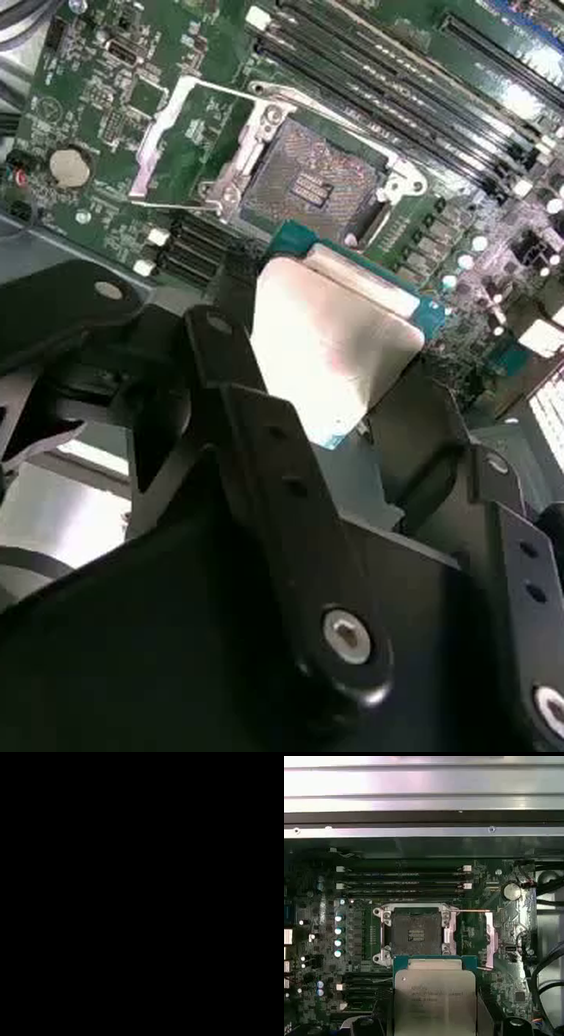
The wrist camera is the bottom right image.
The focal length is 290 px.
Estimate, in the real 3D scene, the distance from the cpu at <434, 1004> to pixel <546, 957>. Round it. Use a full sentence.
Measured in 3D, the distance from the cpu at <434, 1004> to pixel <546, 957> is 20 cm.
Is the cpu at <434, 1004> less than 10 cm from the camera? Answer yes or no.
no
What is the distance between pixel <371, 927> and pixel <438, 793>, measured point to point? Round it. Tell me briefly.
Straight-line distance, pixel <371, 927> to pixel <438, 793>: 19 cm.
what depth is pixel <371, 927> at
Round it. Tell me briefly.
Pixel <371, 927> is at a depth of 35 cm.
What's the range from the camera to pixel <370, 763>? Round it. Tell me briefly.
The picture puts pixel <370, 763> at a depth of 37 cm.
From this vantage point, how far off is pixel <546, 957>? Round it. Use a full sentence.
The estimated depth of pixel <546, 957> from the camera is 31 cm.
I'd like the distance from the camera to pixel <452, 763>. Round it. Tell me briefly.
In camera coordinates, pixel <452, 763> has a depth of 38 cm.
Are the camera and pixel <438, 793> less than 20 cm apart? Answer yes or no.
no
